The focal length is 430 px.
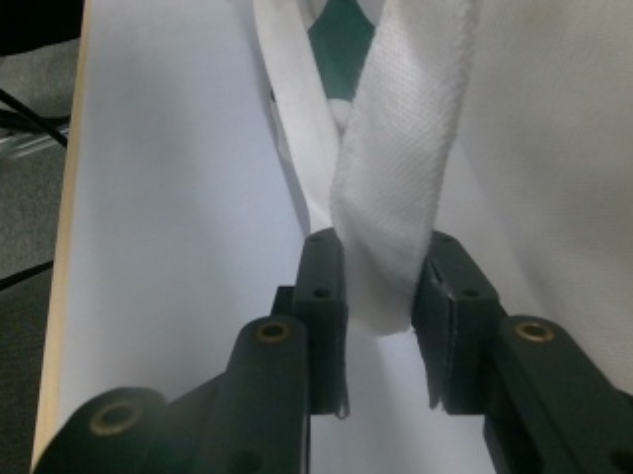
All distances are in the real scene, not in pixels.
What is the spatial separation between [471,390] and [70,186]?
27.6 cm

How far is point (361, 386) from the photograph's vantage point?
17.4cm

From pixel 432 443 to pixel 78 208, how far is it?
22.4 centimetres

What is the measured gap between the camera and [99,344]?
209 mm

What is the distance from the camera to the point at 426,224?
8.6 cm

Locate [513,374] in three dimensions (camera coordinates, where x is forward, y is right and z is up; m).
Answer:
(0.062, 0.029, -0.020)

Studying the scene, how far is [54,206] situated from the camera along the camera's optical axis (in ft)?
3.947

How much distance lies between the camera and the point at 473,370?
7.6 centimetres

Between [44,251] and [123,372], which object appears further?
[44,251]

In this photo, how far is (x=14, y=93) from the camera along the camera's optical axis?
1.468 metres

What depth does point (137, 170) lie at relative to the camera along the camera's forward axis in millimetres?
256

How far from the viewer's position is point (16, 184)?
127.9cm

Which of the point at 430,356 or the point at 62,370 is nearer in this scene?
the point at 430,356

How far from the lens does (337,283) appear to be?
8.1cm

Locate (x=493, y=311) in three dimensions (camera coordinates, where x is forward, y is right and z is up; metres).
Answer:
(0.074, 0.031, -0.013)

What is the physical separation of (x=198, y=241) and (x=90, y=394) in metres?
0.084

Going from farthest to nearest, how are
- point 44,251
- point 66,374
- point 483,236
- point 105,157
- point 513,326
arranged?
point 44,251, point 105,157, point 66,374, point 483,236, point 513,326

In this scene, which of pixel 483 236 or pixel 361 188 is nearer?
pixel 361 188

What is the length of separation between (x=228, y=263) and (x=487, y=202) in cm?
12.5

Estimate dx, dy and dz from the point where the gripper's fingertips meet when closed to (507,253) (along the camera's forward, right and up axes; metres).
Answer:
(0.065, 0.065, -0.001)

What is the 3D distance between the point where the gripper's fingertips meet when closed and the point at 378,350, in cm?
7.9

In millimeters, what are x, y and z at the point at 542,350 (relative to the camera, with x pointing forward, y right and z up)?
(63, 34, -17)

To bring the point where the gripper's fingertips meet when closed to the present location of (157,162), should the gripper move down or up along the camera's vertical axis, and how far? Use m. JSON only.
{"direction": "up", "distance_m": 0.050}

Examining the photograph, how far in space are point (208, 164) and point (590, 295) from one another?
7.76 inches

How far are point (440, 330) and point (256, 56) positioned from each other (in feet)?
0.815

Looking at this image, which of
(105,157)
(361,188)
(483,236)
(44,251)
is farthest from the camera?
(44,251)

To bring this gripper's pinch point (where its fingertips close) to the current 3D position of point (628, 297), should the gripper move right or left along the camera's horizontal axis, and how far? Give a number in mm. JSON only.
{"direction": "right", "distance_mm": 101}
